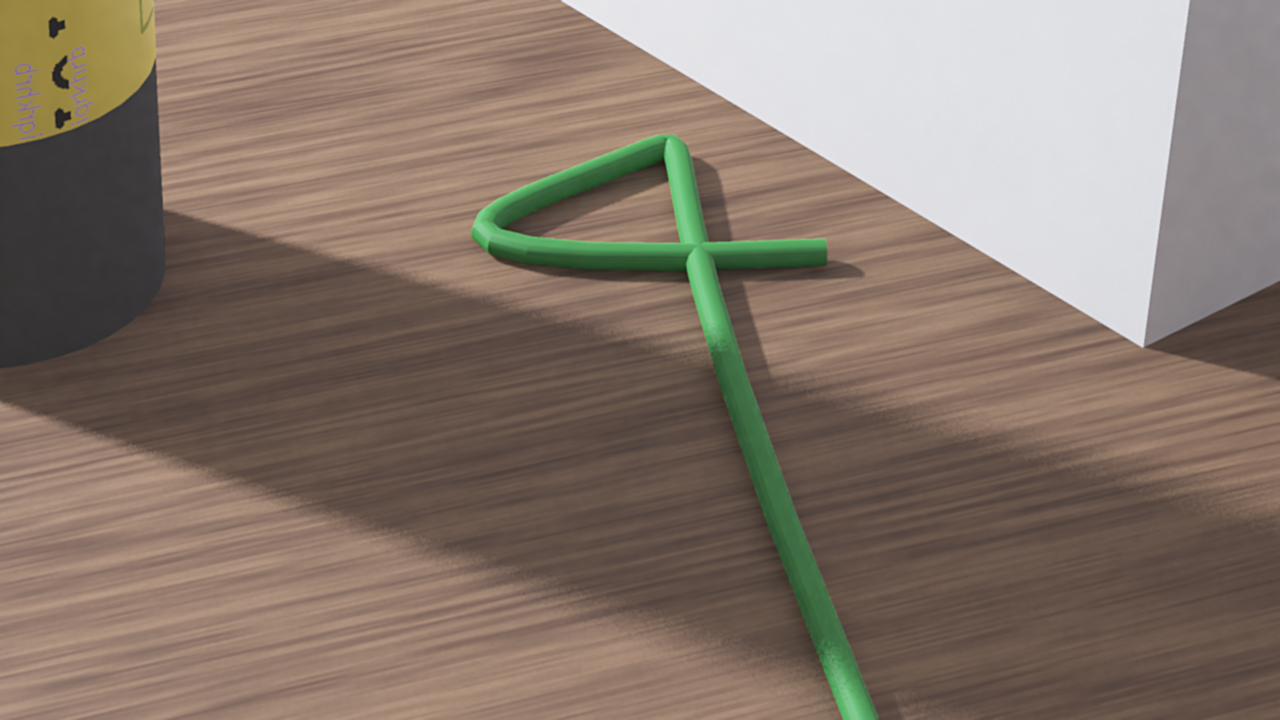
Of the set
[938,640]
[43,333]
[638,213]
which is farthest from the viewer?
[638,213]

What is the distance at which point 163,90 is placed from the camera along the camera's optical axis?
630mm

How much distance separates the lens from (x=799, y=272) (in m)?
0.586

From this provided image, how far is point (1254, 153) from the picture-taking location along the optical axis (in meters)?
0.567

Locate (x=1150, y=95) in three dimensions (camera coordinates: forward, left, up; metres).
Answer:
(0.550, -0.079, 0.041)

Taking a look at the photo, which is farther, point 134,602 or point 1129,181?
point 1129,181

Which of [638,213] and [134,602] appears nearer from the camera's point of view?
[134,602]

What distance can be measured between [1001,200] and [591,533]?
0.105m

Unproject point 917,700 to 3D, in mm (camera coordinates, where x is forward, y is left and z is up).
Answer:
(494, -39, -48)

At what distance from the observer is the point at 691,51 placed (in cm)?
63.8

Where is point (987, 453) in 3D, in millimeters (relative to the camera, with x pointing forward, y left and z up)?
(545, -54, -14)

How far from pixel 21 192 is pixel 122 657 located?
0.272ft

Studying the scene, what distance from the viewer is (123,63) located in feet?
1.781

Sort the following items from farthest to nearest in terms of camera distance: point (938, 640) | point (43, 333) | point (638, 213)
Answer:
point (638, 213)
point (43, 333)
point (938, 640)

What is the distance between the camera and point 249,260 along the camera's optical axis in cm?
58.4

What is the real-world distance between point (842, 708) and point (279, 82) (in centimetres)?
20.0

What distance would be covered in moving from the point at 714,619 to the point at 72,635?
0.300ft

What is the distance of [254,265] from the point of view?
1.912ft

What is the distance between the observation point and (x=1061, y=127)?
568 millimetres

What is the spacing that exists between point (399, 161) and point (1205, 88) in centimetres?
14.4

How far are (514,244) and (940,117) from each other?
0.074m

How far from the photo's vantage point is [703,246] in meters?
0.584

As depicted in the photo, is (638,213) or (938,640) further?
(638,213)
